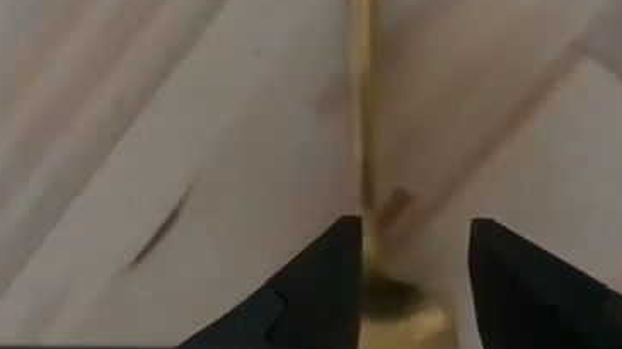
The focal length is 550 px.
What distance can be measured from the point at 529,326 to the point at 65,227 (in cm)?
11.0

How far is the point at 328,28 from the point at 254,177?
0.038m

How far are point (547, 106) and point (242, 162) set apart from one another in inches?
2.75

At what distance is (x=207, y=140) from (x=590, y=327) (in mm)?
93

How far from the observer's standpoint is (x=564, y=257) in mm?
120

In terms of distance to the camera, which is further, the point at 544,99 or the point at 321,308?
the point at 544,99

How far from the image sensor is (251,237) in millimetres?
132

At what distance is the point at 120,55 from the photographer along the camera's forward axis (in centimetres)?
13.1

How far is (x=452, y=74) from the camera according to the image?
11.8 centimetres

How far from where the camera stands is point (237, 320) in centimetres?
6.7

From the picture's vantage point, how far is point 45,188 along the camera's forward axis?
0.457ft

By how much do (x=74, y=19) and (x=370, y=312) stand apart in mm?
95

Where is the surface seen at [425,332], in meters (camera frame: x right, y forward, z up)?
(0.026, 0.124, -0.036)

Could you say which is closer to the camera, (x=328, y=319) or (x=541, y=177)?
(x=328, y=319)

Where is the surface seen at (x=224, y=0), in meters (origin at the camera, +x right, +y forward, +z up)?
(-0.019, 0.125, 0.039)

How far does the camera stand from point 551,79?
11.5 cm

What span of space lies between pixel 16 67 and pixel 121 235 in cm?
4.6

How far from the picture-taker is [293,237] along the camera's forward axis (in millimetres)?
130

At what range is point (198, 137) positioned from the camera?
131 mm

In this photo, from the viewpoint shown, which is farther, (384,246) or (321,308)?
(384,246)

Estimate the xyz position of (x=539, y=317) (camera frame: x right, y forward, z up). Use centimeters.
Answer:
(3.1, 7.2, -1.9)
